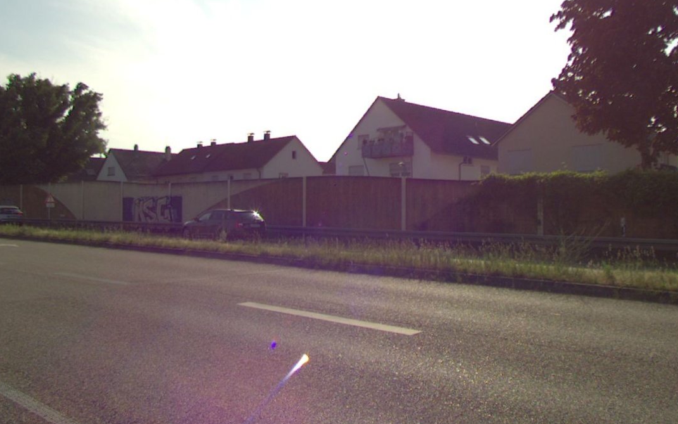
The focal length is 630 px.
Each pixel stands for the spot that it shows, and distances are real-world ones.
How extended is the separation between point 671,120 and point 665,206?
893 centimetres

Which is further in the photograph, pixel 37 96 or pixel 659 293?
pixel 37 96

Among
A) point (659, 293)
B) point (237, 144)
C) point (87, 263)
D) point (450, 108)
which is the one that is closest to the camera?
point (659, 293)

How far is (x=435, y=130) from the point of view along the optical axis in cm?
5389

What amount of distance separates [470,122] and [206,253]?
50.1 meters

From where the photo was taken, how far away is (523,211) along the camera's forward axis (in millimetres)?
22847

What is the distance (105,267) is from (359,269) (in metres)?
5.42

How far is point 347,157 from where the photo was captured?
5728cm

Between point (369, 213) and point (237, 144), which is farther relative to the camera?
point (237, 144)

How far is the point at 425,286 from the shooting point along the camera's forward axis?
10048 millimetres

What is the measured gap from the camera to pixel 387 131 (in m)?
54.1

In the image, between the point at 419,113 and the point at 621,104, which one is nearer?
the point at 621,104

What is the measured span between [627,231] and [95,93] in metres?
61.3

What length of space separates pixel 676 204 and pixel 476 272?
11858 mm

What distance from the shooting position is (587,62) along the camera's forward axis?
2330 cm

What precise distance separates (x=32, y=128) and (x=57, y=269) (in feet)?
177

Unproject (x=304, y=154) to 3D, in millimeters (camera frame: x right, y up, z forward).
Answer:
(-3822, 6256, 69926)

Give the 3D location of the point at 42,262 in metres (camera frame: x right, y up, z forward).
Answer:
(-6.87, -1.13, 14.50)

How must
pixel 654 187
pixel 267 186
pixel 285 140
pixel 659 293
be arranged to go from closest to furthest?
pixel 659 293 < pixel 654 187 < pixel 267 186 < pixel 285 140

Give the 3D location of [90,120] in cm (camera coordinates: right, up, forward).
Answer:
(-2656, 954, 6640)

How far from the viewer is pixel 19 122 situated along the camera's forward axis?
2400 inches

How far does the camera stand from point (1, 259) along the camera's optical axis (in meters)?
15.3

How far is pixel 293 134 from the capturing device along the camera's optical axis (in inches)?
2697
